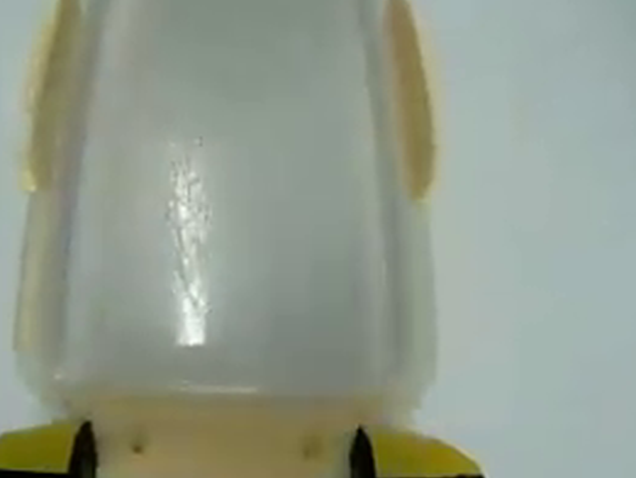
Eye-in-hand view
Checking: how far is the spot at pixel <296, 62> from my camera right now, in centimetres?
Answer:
15.9 cm
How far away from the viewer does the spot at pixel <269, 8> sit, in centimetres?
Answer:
16.3 cm
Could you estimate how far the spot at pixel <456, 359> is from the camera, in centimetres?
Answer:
14.2 cm
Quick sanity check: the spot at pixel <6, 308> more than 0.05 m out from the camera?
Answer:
yes
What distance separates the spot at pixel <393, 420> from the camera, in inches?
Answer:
5.2 in
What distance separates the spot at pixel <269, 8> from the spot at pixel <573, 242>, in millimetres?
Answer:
130 mm
